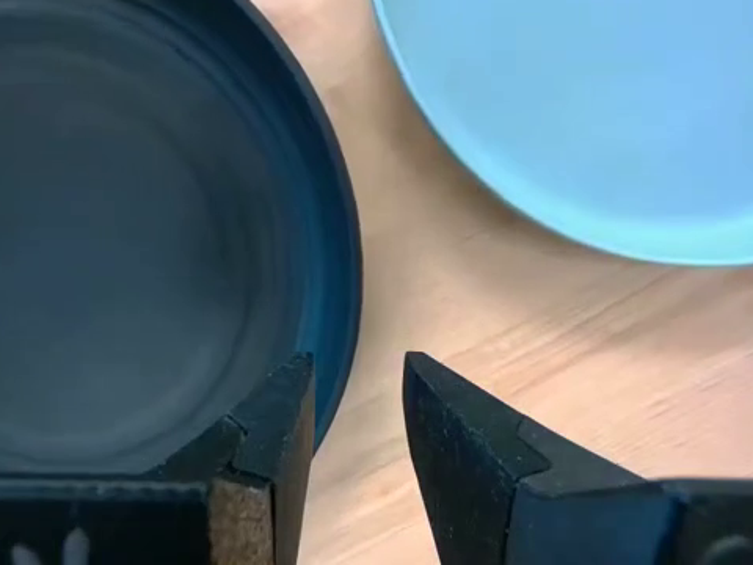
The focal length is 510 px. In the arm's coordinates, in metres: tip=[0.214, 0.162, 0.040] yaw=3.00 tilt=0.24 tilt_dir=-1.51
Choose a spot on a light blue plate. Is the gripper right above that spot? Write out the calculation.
Light blue plate: pixel (623, 109)
Spot straight below the gripper: (360, 335)
Gap right in the picture ~ 0.076 m
Gap up in the picture ~ 0.065 m
Picture right, in the arm's axes = (cos(yaw), sin(yaw)) = (cos(3.00), sin(3.00)) = (-0.990, 0.141)
Picture up, in the arm's axes = (-sin(yaw), cos(yaw)) = (-0.141, -0.990)
Move = gap right * picture right + gap up * picture up = 0.076 * (-0.990, 0.141) + 0.065 * (-0.141, -0.990) = (-0.084, -0.054) m
New position = tip + move = (0.214, 0.162) + (-0.084, -0.054) = (0.130, 0.108) m
Length of the move = sqrt((-0.084)**2 + (-0.054)**2) = 0.100 m
Lined up (within 0.02 m)? 0.100 >= 0.02, so no
